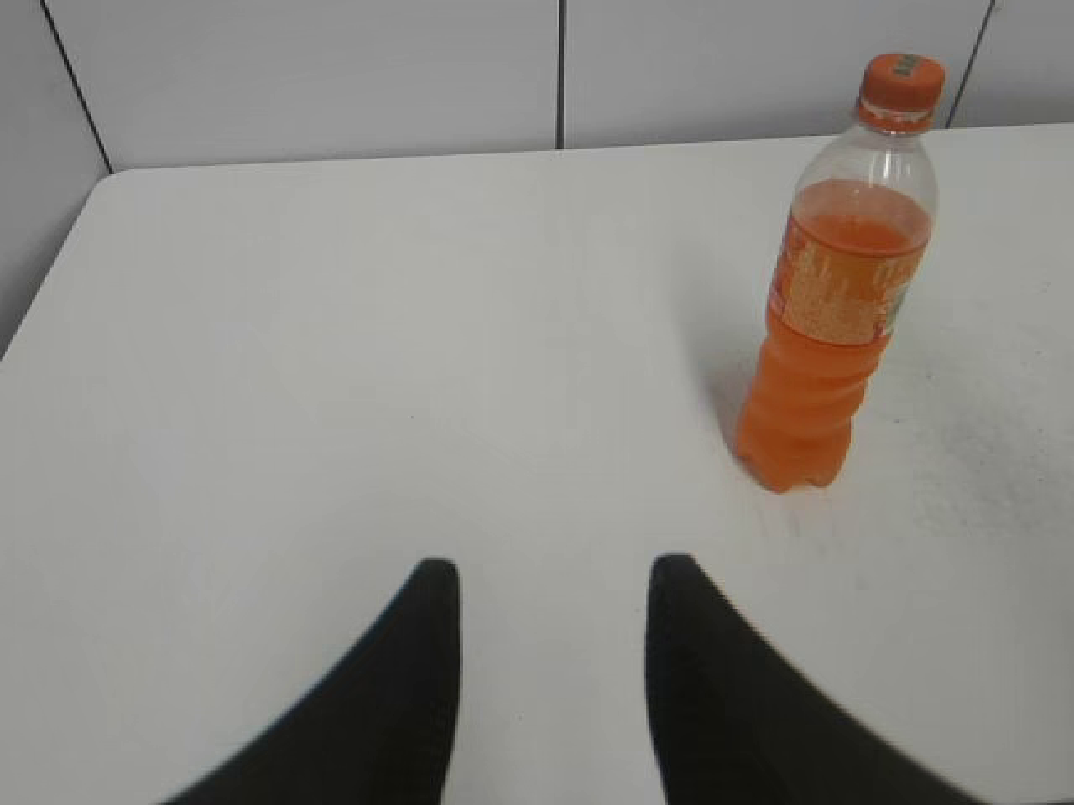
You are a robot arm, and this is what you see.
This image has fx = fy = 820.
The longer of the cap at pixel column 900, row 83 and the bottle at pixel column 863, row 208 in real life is the bottle.
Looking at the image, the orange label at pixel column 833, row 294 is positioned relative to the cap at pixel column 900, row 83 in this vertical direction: down.
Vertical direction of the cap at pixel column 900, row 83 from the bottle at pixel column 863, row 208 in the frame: up
